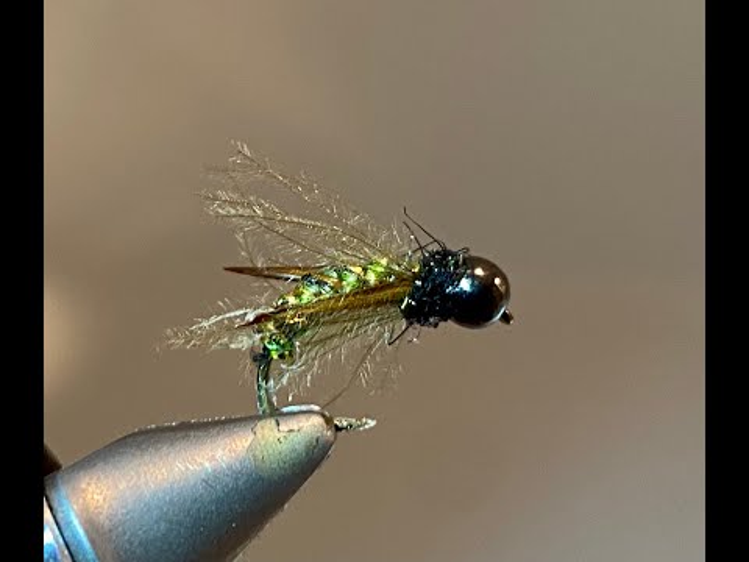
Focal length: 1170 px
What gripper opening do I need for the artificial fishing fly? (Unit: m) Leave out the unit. 0.009
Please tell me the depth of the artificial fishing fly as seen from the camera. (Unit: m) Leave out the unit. 0.049
